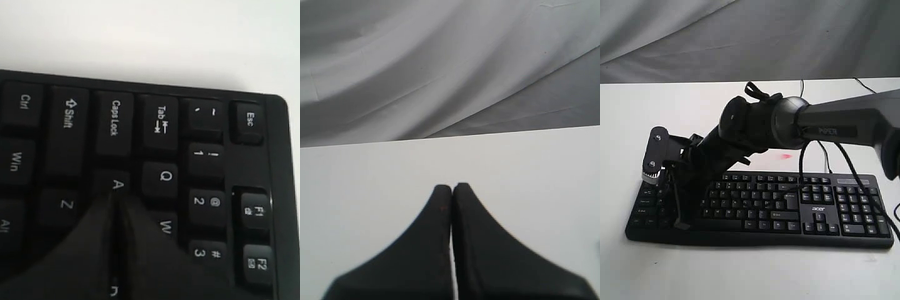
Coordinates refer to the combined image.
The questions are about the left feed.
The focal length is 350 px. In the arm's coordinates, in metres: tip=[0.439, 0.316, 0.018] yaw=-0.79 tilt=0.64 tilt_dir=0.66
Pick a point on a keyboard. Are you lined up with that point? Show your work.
Keyboard: pixel (63, 137)
Spot straight below the gripper: (107, 235)
Error right in the picture ≈ -0.020 m
Error up in the picture ≈ 0.037 m
Picture right, in the arm's axes = (cos(yaw), sin(yaw)) = (cos(-0.79), sin(-0.79)) = (0.704, -0.710)
Picture up, in the arm's axes = (-sin(yaw), cos(yaw)) = (0.710, 0.704)
Move = error right × picture right + error up × picture up = -0.020 × (0.704, -0.710) + 0.037 × (0.710, 0.704) = (0.012, 0.040) m
New position = tip + move = (0.439, 0.316) + (0.012, 0.040) = (0.451, 0.356) m
Length of the move = √(0.012² + 0.040²) = 0.042 m
Lined up (within 0.02 m)? 0.042 ≥ 0.02, so no
